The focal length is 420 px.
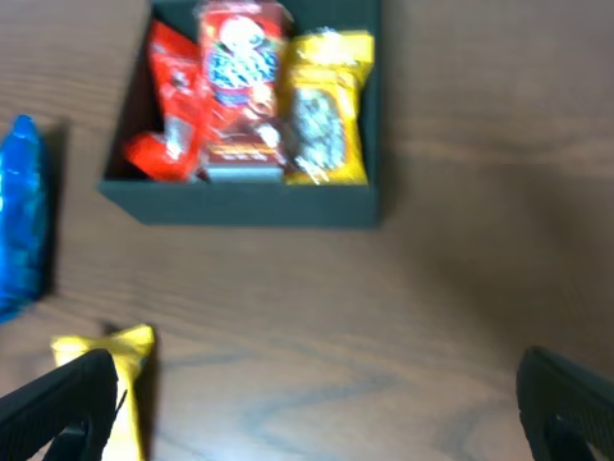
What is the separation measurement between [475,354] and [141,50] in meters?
0.352

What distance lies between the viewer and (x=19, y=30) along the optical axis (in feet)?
1.601

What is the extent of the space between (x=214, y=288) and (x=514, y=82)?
320 millimetres

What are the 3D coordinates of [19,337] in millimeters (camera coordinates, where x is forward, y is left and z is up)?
(347, 241, -90)

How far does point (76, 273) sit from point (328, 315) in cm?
22.3

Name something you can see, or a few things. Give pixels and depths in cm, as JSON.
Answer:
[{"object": "yellow packet", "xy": [124, 352], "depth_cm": 30.7}]

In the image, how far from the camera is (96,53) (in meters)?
0.456

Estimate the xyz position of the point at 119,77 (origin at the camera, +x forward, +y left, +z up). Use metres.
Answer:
(0.438, 0.199, 0.162)

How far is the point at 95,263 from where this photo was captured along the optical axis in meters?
0.363

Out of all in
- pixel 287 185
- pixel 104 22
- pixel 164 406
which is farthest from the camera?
pixel 104 22

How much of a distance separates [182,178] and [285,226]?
3.54 inches

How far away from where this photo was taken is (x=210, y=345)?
32.3cm

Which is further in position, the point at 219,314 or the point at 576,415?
the point at 219,314

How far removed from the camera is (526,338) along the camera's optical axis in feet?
0.960

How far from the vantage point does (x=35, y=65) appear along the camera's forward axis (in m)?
0.463

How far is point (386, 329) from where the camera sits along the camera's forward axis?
0.308 meters

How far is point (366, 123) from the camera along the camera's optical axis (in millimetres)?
364

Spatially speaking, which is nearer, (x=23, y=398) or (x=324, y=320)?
(x=23, y=398)
